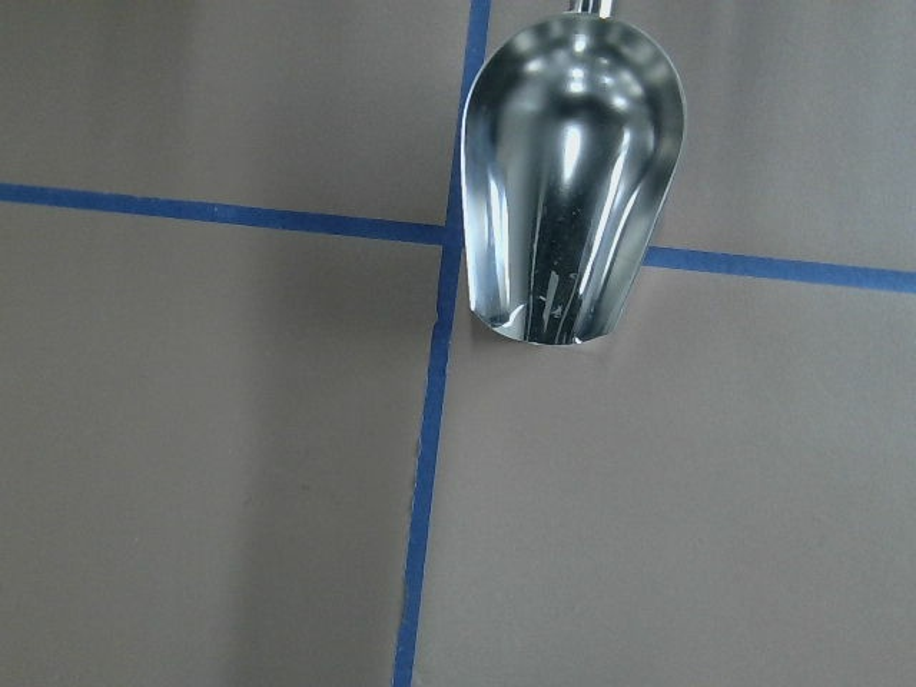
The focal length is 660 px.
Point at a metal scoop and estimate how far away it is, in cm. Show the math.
Position in the image: (573, 179)
Opposite edges: (460, 172), (673, 172)
Span in the image = 673 − 460 = 213 px
Physical span ≈ 9.5 cm
Depth = focal length × physical span ÷ span in the image = 660 × 9.5 ÷ 213 = 29.4 cm
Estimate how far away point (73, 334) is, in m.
0.360
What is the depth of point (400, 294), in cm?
34.4
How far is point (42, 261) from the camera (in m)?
0.361
